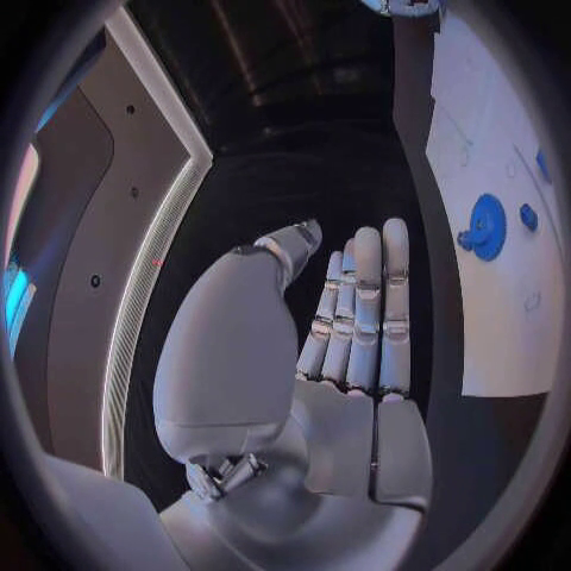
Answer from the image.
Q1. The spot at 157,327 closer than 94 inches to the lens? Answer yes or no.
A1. yes

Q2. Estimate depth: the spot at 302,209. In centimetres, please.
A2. 82.8 centimetres

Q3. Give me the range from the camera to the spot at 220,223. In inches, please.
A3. 40.7 inches

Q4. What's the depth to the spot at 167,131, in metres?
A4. 1.039 metres

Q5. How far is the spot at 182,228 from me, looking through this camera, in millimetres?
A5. 1207 millimetres

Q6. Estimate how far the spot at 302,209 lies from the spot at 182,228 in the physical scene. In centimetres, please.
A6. 107.4 centimetres

